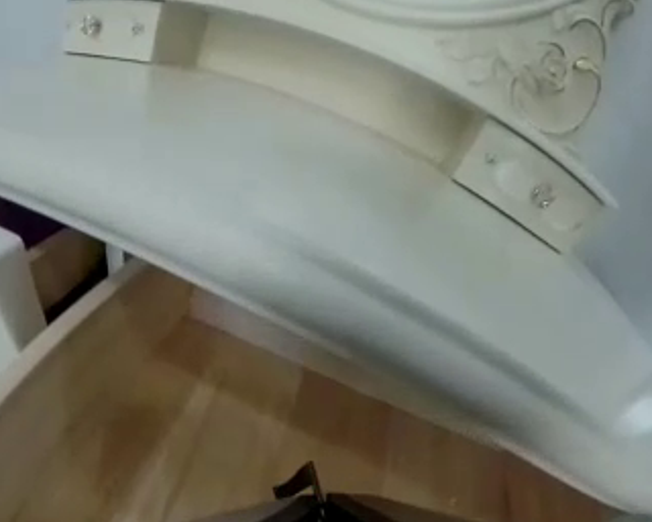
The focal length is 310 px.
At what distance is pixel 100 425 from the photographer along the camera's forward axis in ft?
0.398

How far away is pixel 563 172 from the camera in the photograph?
29.5 cm

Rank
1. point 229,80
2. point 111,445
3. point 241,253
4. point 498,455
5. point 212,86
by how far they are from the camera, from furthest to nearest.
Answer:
point 229,80, point 212,86, point 498,455, point 111,445, point 241,253

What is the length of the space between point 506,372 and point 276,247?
0.257 ft

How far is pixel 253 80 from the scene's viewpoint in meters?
0.428

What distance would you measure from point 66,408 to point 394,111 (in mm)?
456

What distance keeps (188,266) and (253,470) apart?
0.416ft

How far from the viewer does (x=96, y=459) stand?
0.110 metres

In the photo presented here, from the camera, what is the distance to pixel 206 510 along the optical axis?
0.114m

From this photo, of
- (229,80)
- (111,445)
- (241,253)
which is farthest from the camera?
(229,80)

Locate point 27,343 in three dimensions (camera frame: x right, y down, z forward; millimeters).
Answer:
(-134, 27, 100)

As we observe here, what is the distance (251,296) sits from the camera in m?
0.088

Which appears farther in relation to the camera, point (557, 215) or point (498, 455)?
point (557, 215)

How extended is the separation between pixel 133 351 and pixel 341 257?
13.1cm

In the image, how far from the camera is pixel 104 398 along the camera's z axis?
124mm

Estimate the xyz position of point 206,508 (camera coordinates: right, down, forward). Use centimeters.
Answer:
(-6.1, 12.2, 11.5)

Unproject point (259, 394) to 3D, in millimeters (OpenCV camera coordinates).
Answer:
(-44, 87, 187)

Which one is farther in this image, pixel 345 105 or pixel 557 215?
pixel 345 105

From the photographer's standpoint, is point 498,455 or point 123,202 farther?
point 498,455

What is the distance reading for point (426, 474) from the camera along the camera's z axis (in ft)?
0.590

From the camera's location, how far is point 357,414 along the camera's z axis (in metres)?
0.202

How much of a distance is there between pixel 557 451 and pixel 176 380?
199mm

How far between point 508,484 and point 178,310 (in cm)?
29.1
